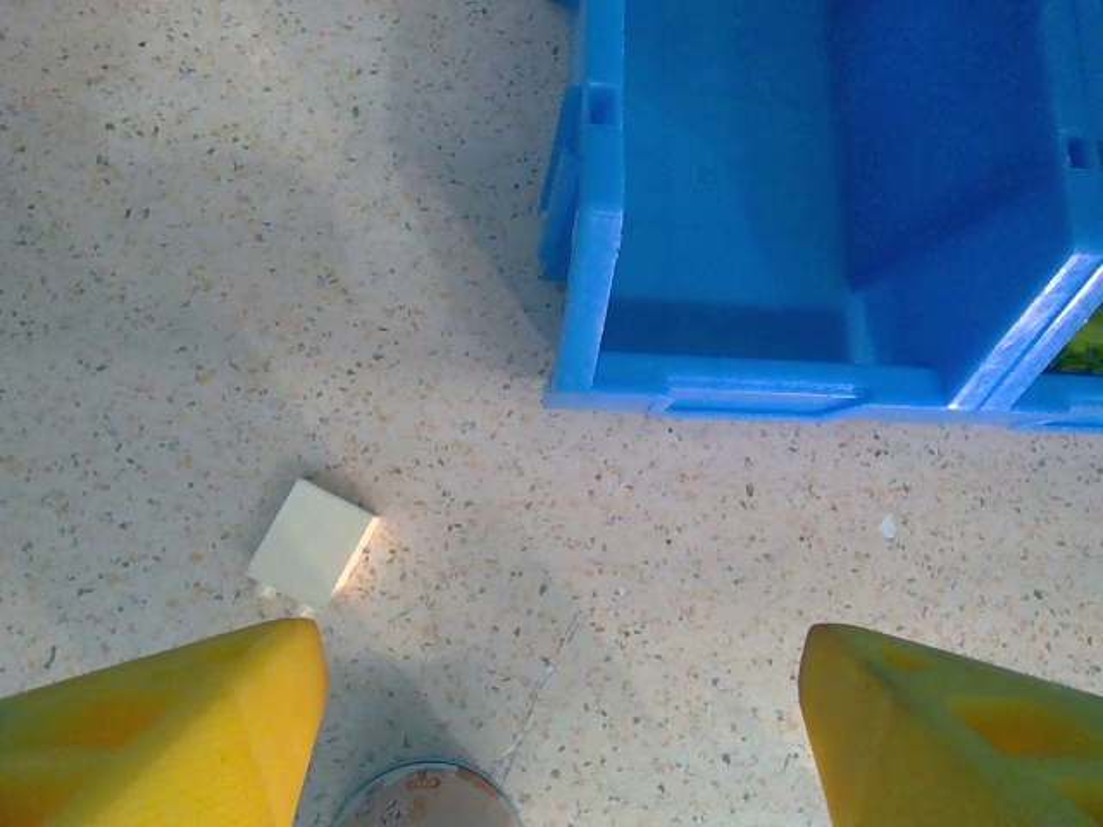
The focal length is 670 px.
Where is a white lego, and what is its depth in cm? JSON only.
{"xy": [312, 547], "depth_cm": 24.0}
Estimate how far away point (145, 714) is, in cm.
7.0
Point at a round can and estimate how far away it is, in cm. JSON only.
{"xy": [426, 793], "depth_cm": 21.4}
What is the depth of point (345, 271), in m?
0.275
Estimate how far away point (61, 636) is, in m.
0.237
